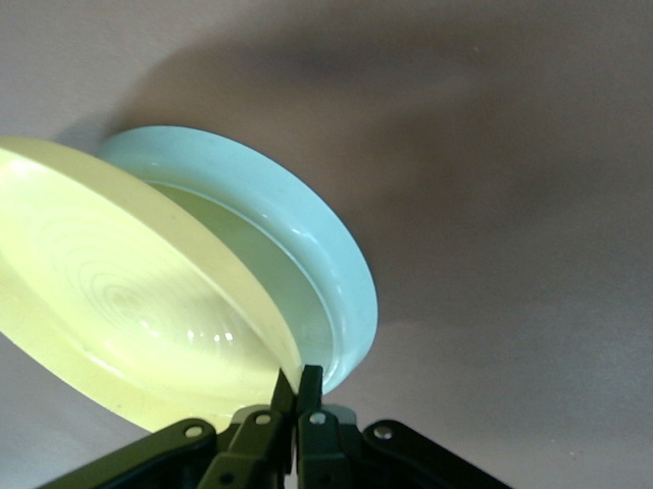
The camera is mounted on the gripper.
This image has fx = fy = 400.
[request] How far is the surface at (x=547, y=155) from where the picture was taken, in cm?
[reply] Somewhere near 13.2 cm.
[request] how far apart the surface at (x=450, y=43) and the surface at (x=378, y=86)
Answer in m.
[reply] roughly 0.026 m
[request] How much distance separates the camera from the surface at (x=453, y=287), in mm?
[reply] Looks like 173 mm.
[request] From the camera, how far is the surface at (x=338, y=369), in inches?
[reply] Its depth is about 7.6 in.
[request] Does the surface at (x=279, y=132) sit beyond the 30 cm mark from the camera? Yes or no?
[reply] no
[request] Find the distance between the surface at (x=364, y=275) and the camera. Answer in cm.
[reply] Depth: 18.0 cm.
